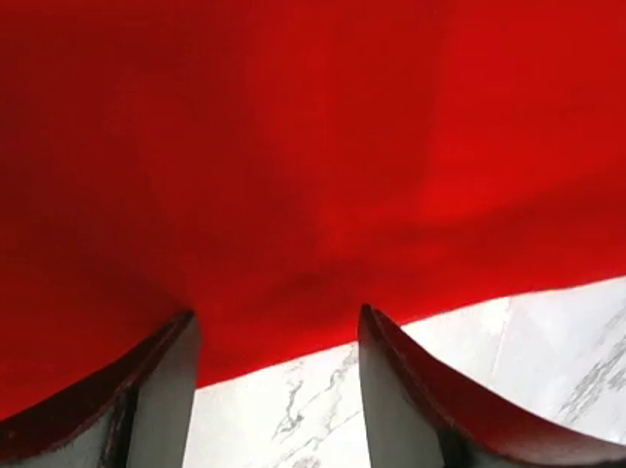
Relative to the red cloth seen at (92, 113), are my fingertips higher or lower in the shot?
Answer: Lower
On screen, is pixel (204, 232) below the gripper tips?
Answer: No
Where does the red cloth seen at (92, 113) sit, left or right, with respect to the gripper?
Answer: Left
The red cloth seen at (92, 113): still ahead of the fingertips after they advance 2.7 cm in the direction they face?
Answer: No
